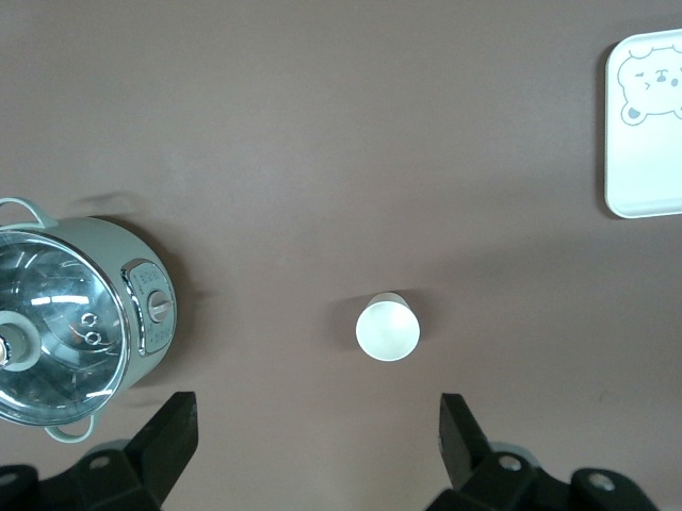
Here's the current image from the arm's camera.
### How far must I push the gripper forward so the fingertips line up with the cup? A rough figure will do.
13 inches

